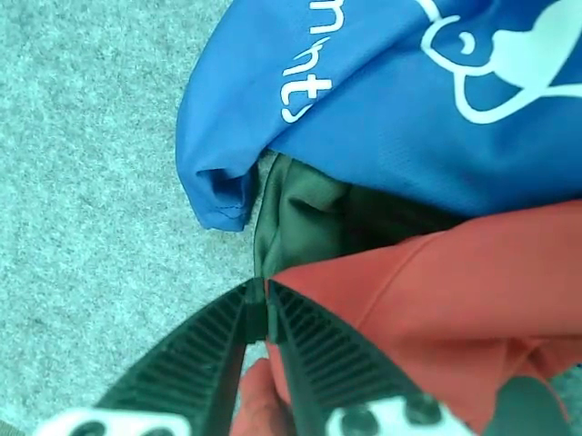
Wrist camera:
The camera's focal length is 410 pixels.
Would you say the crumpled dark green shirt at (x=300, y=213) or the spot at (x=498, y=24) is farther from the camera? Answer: The crumpled dark green shirt at (x=300, y=213)
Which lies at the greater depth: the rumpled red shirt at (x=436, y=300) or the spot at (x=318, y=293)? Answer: The spot at (x=318, y=293)
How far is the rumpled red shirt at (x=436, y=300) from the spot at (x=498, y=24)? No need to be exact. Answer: Around 9cm
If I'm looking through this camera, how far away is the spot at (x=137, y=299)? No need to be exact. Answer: Around 23cm
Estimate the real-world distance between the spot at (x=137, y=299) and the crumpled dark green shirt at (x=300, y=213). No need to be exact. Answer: Around 12cm
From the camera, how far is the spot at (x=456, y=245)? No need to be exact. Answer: Around 11cm
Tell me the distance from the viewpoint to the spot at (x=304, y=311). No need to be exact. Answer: Around 11cm
